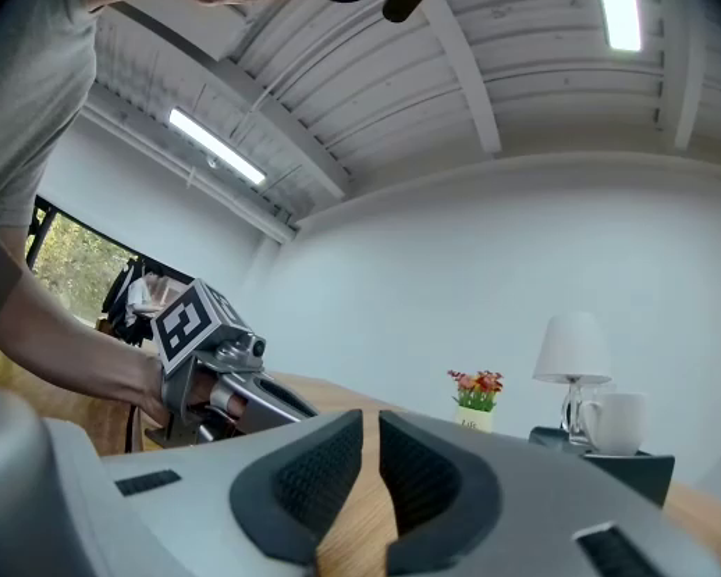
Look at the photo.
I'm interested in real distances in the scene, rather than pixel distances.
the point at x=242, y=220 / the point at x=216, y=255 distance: 29 inches
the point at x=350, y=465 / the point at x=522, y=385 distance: 48 inches
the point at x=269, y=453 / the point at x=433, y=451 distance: 2 inches
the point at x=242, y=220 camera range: 125 inches
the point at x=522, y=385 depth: 33 inches
